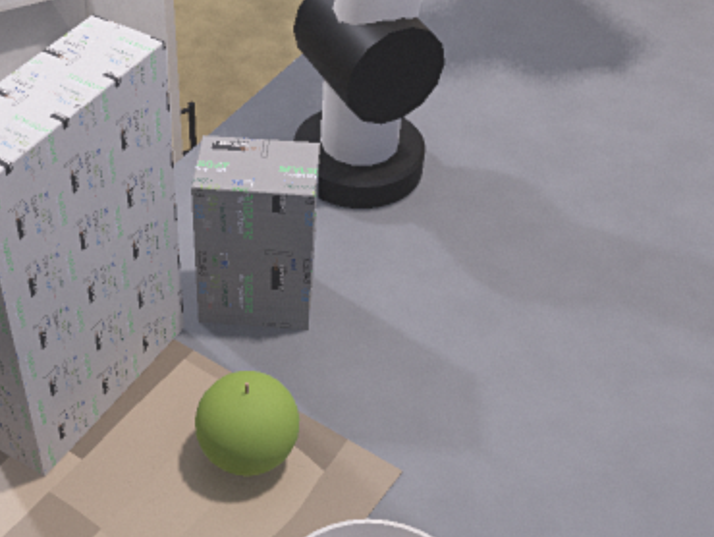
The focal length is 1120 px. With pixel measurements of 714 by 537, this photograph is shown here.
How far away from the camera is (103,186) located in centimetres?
75.6

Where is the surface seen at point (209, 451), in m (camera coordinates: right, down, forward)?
(-0.109, 0.135, 0.822)

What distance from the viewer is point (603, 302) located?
1017 millimetres

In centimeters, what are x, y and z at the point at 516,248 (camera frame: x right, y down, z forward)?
(14.9, -1.9, 106.1)

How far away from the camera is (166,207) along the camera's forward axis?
0.849 metres

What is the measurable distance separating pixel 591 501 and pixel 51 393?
0.415 metres

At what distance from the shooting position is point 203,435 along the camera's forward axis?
82.2 cm

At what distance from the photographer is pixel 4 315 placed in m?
0.716

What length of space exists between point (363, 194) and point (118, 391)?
31.4 cm

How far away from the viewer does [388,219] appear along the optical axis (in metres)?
1.078

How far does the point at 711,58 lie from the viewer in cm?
130.5

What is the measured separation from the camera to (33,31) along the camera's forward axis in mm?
2042

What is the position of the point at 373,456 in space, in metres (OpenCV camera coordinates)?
(0.013, 0.147, 0.878)

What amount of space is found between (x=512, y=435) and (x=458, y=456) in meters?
0.050

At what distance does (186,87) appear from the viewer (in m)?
2.476
